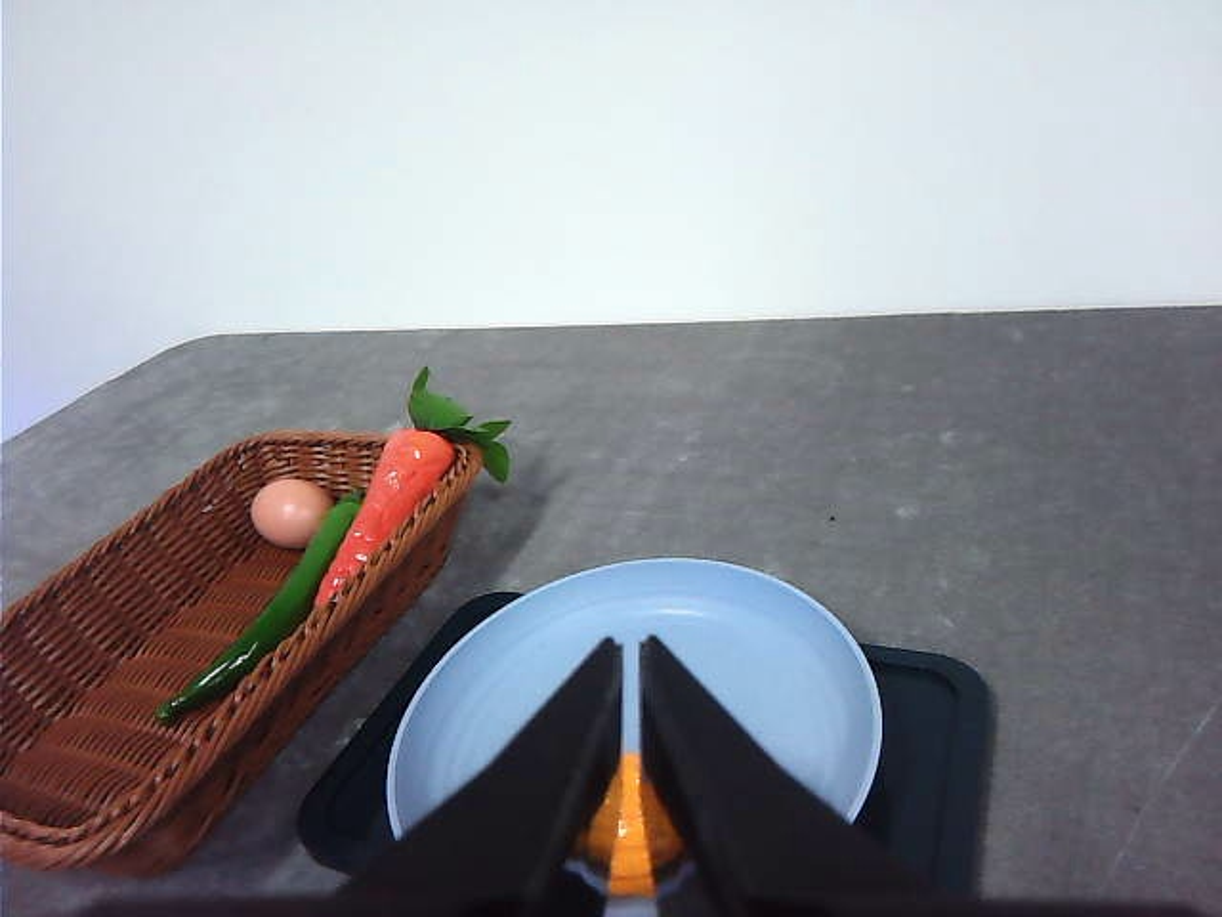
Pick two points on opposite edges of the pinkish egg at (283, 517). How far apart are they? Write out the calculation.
Real span ~ 4.2 cm
Endpoints: (269, 542), (304, 480)
Span in pixels = sqrt((304 - 269)**2 + (542 - 480)**2) = 71 px
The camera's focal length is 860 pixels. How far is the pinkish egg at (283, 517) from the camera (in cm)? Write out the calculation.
Distance from the camera = focal length * real span / span in pixels = 860 * 4.2 / 71 = 50.9 cm
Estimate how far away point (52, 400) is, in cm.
98.7
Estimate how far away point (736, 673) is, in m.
0.384
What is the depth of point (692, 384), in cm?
66.3
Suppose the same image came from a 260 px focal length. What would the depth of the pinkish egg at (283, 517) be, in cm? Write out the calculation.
Distance from the camera = focal length * real span / span in pixels = 260 * 4.2 / 71 = 15.4 cm
